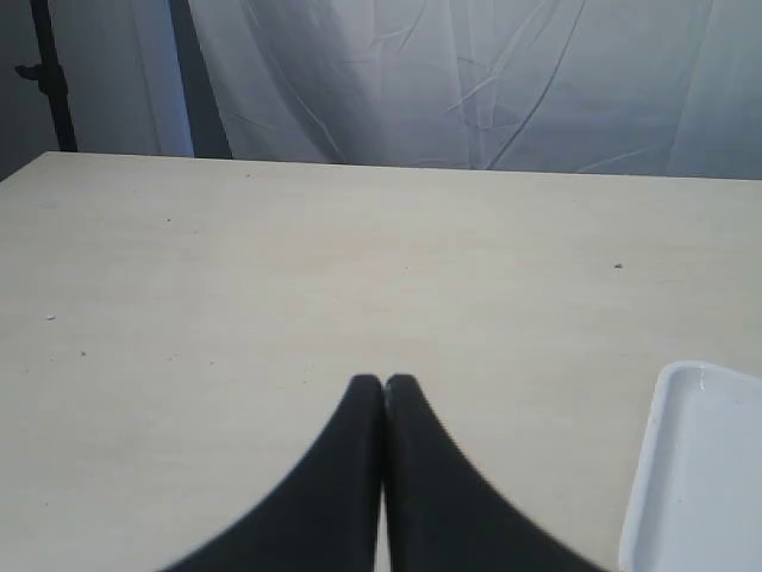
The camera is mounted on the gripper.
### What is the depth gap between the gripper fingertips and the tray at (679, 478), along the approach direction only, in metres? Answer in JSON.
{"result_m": 0.153}

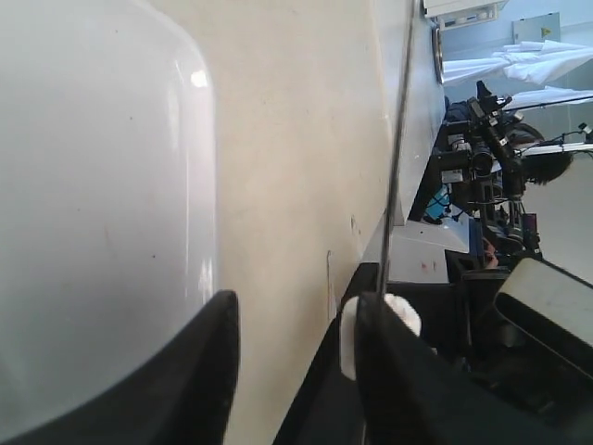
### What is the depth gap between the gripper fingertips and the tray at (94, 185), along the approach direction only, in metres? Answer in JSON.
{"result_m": 0.078}

